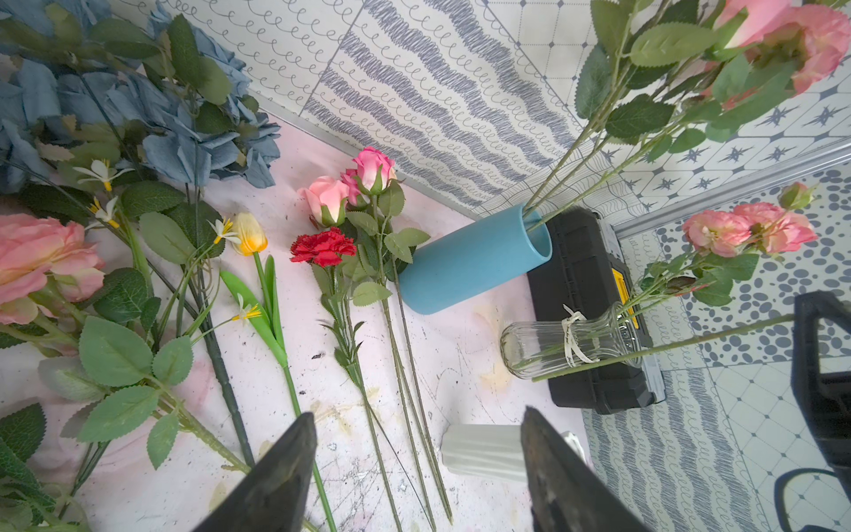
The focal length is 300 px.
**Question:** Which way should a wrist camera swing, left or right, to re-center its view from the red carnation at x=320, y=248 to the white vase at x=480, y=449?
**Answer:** Right.

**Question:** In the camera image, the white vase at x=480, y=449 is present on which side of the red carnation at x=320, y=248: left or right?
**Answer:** Right.

